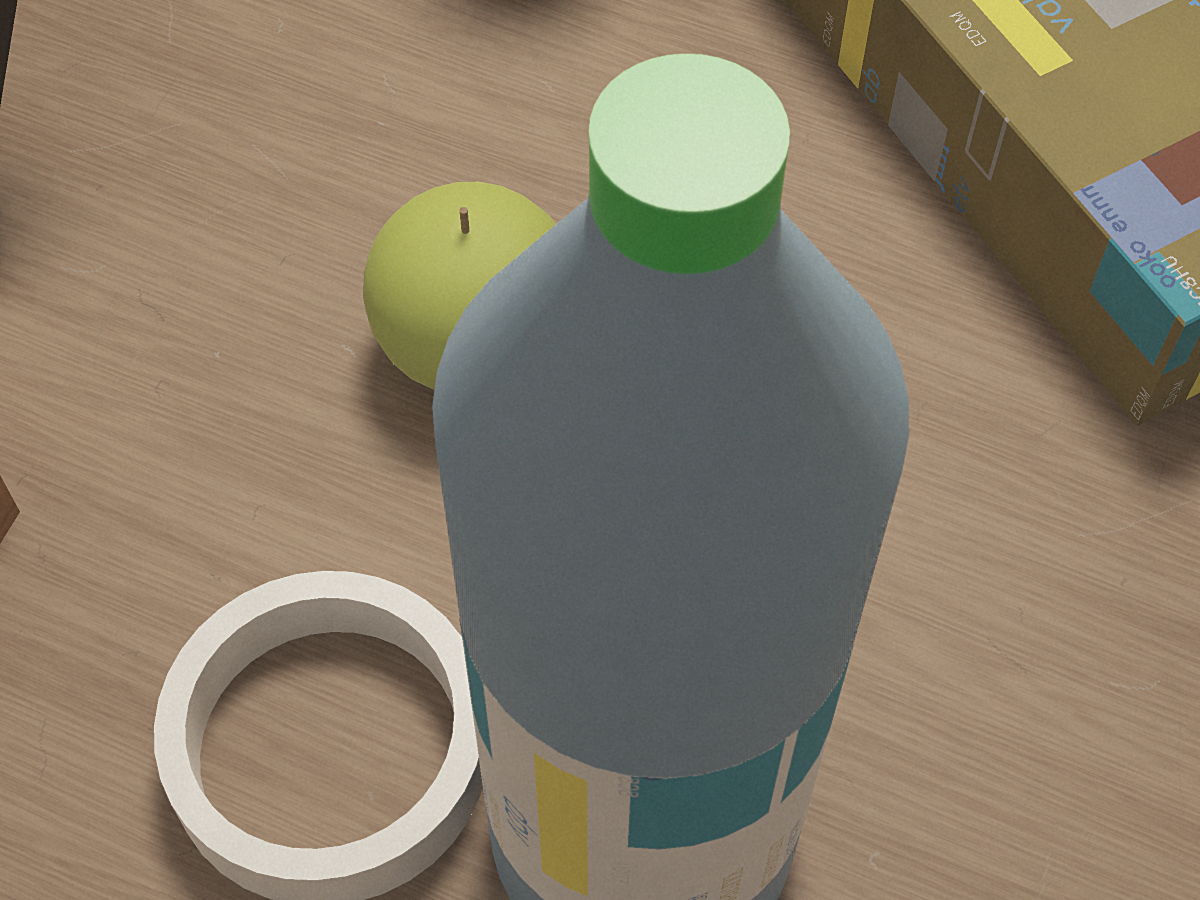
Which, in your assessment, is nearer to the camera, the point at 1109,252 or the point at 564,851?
the point at 564,851

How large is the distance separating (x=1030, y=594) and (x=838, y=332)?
29.0 centimetres

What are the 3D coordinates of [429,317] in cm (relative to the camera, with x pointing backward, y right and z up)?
(-58.5, -5.1, 4.0)

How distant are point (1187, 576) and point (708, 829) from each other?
23.1cm

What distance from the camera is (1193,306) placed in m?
0.58

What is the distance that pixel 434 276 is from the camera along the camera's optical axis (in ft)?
1.92

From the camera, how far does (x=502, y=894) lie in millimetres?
550

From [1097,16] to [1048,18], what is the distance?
16mm

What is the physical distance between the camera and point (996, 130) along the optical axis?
2.044 feet

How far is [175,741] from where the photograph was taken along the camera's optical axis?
0.55m

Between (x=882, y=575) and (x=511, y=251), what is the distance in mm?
151

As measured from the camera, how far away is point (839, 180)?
67.7cm

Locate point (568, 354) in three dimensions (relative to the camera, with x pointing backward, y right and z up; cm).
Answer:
(-31.8, -0.5, 1.6)

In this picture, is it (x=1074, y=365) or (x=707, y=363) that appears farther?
(x=1074, y=365)

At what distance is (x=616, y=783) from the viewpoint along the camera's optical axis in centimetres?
41.0

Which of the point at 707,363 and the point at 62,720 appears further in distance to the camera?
the point at 62,720

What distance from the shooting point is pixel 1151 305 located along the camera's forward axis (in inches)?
23.12

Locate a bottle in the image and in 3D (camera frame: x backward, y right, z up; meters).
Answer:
(664, 505), at (-0.325, 0.011, -0.009)
